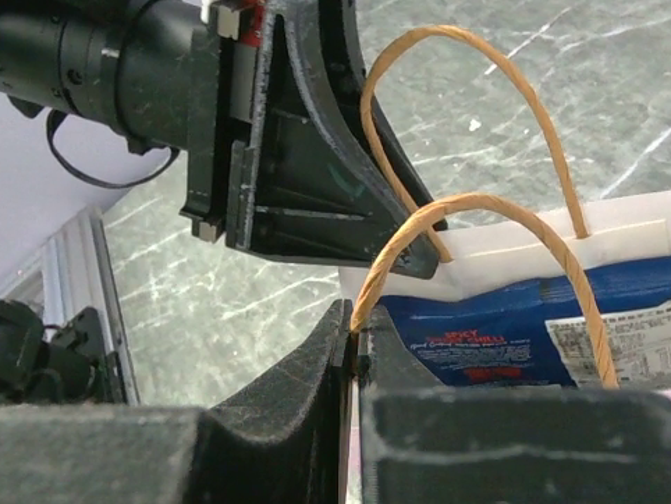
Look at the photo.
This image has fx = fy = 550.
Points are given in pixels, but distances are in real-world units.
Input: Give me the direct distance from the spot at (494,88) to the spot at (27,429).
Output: 54.3 centimetres
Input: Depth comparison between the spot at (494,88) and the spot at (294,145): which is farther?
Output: The spot at (494,88)
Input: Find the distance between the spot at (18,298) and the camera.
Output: 80.9 centimetres
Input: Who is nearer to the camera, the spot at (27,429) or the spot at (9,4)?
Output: The spot at (27,429)
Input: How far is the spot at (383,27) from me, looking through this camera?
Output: 66.2 centimetres
